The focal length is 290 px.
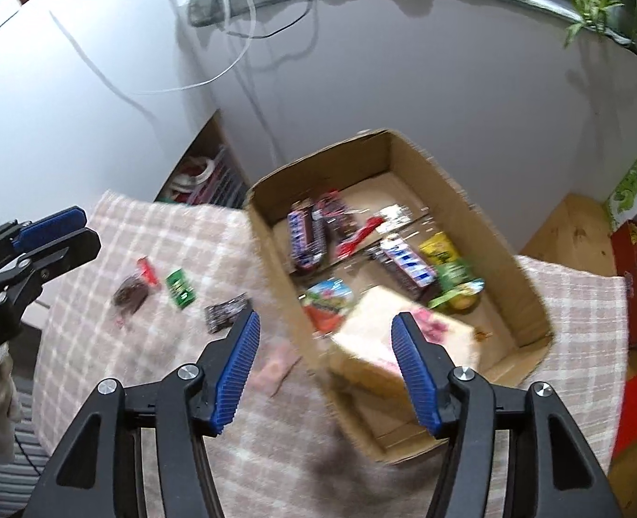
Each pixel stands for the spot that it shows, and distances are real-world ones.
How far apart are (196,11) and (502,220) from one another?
37.36 inches

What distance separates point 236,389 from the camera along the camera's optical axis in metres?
0.077

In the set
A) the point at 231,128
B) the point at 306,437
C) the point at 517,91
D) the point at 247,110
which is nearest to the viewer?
the point at 306,437

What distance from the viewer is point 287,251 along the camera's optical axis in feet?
0.931

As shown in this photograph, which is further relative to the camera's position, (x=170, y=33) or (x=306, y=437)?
(x=170, y=33)

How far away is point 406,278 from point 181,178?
71.5 centimetres

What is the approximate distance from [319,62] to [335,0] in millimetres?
146

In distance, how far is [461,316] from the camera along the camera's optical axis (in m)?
0.227

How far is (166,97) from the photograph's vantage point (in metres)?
0.482

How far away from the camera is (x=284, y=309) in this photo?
0.202m

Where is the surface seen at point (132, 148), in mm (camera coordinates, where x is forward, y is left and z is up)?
(446, 366, 210)

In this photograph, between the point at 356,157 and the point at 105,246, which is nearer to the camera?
the point at 356,157

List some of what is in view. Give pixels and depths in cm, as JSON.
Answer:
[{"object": "cardboard box", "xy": [498, 247], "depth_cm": 19.7}, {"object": "dark brown snack", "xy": [130, 296], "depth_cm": 27.6}, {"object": "green packet", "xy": [459, 275], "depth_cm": 23.0}, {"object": "yellow packet", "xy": [438, 247], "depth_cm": 25.0}, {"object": "dark packet", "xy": [227, 312], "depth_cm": 26.1}, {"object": "pinkish wrapper", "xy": [277, 366], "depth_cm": 23.9}]

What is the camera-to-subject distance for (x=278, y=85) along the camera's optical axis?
21.82 inches

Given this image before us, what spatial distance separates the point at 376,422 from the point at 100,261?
40.5 cm

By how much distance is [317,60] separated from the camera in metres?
0.473

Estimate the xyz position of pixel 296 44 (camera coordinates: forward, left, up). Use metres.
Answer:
(0.447, 0.045, 0.418)

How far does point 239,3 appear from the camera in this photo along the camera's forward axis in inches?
14.32
